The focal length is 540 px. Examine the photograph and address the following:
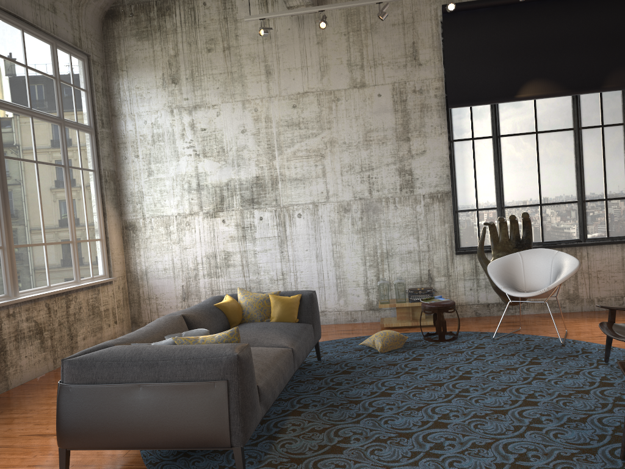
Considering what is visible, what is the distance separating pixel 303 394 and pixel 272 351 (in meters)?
0.74

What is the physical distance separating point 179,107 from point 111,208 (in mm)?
1903

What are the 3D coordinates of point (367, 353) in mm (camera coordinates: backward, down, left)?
(-6287, 1184, -642)

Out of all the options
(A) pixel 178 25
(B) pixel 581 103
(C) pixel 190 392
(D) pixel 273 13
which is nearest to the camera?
(C) pixel 190 392

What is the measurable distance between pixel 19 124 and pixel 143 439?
4884 mm

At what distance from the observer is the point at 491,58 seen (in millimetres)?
7695

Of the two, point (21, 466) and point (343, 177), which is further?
point (343, 177)

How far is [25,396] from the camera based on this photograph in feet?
18.5

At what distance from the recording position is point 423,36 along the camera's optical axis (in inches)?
308

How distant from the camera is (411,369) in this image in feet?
18.1

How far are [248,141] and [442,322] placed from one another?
4.01m

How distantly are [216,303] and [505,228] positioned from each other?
13.6 ft

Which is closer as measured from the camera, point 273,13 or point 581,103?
point 273,13

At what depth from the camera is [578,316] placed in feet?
24.4

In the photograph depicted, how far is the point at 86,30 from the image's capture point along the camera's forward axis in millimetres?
8087

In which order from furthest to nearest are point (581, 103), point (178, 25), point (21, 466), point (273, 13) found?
point (178, 25)
point (581, 103)
point (273, 13)
point (21, 466)

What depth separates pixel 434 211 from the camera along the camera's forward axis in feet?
26.1

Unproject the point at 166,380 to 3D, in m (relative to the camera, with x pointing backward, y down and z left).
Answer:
(-3.35, 0.79, 0.90)

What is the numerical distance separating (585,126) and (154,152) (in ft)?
21.1

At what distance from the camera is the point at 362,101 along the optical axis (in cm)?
801

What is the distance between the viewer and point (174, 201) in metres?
8.53

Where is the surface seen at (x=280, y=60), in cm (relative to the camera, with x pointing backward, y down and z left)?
(-814, -288, 48)

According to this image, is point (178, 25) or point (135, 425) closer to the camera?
point (135, 425)
